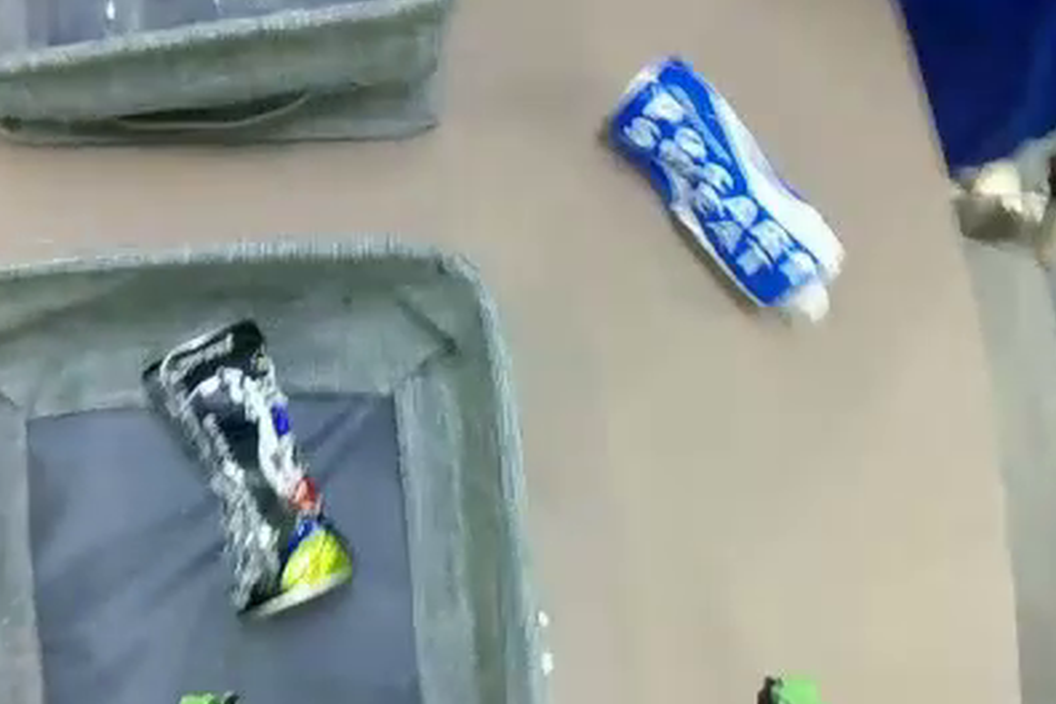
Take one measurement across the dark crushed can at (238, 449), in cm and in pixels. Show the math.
Actual size ≈ 10.7 cm
Endpoints: (194, 338), (300, 604)
Size in the image = sqrt((300 - 194)^2 + (604 - 338)^2) = 286 px
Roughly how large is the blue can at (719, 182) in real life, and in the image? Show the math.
Actual size ≈ 14.1 cm
Endpoints: (635, 81), (825, 311)
Size in the image = sqrt((825 - 635)^2 + (311 - 81)^2) = 298 px
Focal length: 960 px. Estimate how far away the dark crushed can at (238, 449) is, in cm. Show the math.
Depth = focal length * actual size / size in the image = 960 * 10.7 / 286 = 35.9 cm
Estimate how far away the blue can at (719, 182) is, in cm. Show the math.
Depth = focal length * actual size / size in the image = 960 * 14.1 / 298 = 45.4 cm
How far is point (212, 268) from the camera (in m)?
0.336
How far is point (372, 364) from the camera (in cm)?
40.9
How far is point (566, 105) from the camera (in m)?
0.468
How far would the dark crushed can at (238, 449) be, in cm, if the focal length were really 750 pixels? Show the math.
Depth = focal length * actual size / size in the image = 750 * 10.7 / 286 = 28.1 cm
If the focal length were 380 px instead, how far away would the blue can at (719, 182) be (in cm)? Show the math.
Depth = focal length * actual size / size in the image = 380 * 14.1 / 298 = 18.0 cm
